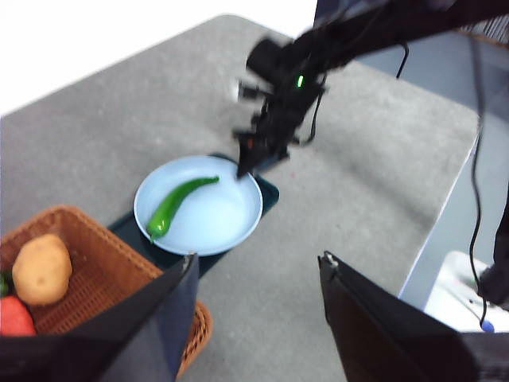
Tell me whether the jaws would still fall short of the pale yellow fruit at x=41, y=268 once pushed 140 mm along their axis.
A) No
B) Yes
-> B
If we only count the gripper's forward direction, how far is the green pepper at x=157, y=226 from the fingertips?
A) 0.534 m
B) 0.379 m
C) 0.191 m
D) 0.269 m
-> B
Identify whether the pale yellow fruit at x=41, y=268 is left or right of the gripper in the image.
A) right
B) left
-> B
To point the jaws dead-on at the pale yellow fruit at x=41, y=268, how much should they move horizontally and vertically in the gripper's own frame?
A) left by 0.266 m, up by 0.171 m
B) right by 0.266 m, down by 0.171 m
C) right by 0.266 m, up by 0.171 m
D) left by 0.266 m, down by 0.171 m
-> D
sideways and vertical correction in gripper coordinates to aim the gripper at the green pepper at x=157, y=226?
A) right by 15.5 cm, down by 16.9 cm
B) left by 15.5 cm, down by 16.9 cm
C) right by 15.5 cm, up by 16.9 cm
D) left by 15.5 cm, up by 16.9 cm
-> B
